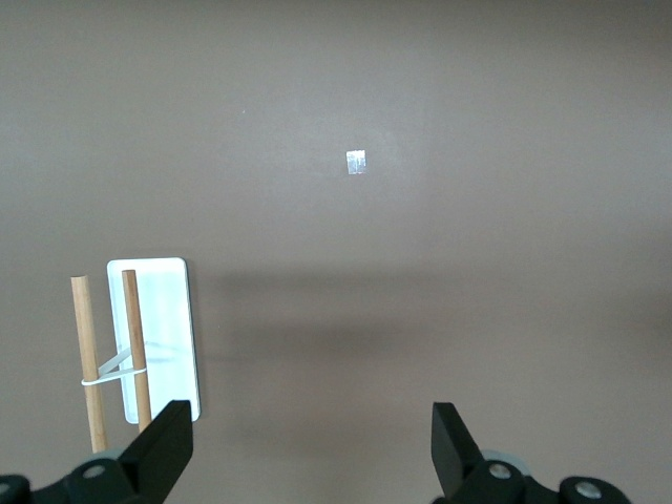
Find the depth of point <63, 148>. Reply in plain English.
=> Maybe 536 mm.
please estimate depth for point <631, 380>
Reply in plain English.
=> 591 mm from the camera.
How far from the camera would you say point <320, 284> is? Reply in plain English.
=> It's 566 mm away.
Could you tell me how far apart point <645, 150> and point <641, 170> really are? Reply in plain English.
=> Around 27 mm, point to point.
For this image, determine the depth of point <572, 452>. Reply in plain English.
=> I'd estimate 606 mm.
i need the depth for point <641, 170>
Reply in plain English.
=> The camera is 548 mm from point <641, 170>.
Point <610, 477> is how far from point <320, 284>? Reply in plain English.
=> Straight line: 531 mm.
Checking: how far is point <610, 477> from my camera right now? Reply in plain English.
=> It's 613 mm away.
